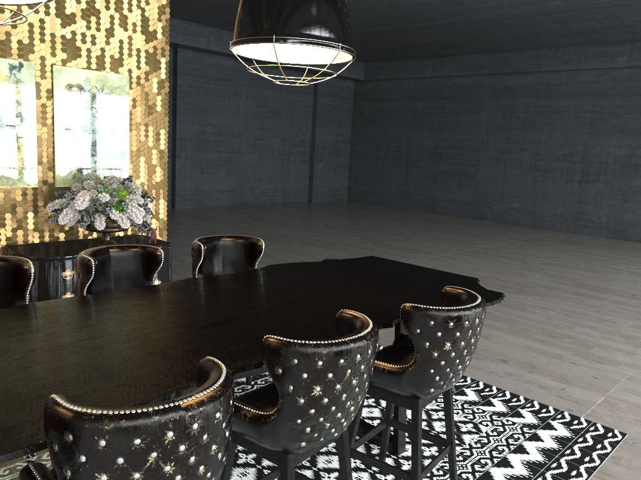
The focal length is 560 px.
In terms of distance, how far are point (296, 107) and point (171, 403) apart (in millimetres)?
15420

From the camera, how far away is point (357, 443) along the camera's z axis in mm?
2744

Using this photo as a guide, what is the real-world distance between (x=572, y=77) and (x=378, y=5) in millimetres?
5685

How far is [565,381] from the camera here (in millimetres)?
4399

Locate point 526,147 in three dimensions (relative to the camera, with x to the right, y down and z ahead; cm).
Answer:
(519, -220, 1396)

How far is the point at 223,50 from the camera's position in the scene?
43.6ft

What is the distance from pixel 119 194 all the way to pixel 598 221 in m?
11.5

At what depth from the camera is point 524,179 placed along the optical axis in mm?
14059

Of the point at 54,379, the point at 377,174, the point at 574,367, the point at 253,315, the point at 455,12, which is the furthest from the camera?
the point at 377,174

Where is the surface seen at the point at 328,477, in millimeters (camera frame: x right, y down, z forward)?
(41, 1290, 2936)

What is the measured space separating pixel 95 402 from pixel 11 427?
0.23m

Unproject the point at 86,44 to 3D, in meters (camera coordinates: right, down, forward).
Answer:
(-2.14, -1.74, 5.08)

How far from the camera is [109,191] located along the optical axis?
15.8ft

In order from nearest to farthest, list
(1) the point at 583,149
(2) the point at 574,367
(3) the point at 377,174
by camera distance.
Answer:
(2) the point at 574,367 < (1) the point at 583,149 < (3) the point at 377,174

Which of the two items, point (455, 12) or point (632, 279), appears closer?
point (632, 279)

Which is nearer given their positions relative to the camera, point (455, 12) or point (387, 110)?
point (455, 12)

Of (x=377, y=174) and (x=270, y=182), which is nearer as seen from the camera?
(x=270, y=182)

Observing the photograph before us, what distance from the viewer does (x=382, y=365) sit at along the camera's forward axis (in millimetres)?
2464

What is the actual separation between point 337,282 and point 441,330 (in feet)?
3.76

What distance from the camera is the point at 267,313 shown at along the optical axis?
2.68 m

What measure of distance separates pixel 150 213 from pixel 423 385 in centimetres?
364

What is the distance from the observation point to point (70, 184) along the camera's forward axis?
490cm

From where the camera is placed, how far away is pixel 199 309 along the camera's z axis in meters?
2.68
